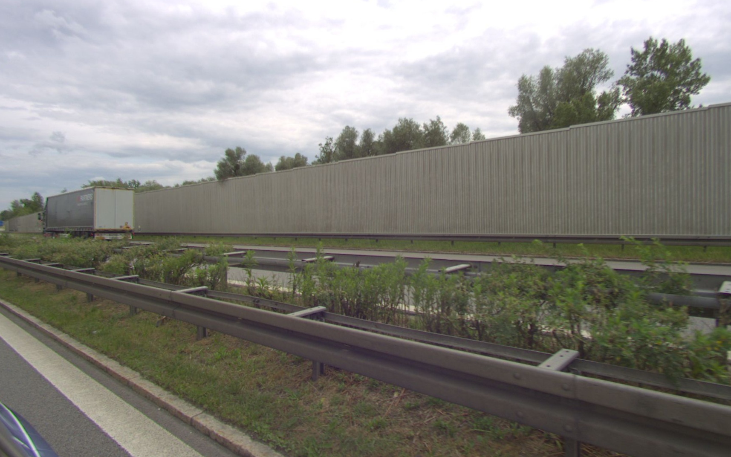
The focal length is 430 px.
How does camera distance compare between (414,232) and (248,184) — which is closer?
(414,232)

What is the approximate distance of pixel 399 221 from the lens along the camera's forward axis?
20.9m

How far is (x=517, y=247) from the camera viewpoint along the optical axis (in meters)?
15.6

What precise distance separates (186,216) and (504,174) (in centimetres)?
2793

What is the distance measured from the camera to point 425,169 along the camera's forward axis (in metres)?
19.8

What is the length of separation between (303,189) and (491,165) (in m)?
12.0

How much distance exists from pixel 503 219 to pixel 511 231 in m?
0.59

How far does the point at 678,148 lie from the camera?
44.5 ft

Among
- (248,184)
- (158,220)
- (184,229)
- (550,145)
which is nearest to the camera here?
(550,145)

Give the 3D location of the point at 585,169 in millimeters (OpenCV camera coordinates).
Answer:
(7886, -2058, 15342)

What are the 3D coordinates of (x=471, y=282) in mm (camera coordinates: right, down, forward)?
(878, 430, 3534)

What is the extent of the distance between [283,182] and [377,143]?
3801cm

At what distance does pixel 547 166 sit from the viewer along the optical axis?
1621 cm

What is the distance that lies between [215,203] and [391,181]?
56.2ft

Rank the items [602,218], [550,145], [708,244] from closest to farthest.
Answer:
[708,244], [602,218], [550,145]

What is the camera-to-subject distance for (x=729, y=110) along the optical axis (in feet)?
41.8

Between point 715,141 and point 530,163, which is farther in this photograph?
point 530,163

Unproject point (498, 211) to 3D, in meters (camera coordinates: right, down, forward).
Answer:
(5.45, -0.69, 17.57)

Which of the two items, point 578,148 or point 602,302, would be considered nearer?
point 602,302

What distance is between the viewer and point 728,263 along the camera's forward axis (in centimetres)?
1112

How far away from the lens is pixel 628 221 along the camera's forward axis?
1457 cm

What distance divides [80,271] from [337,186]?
53.6ft

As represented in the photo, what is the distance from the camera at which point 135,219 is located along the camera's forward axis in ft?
94.0
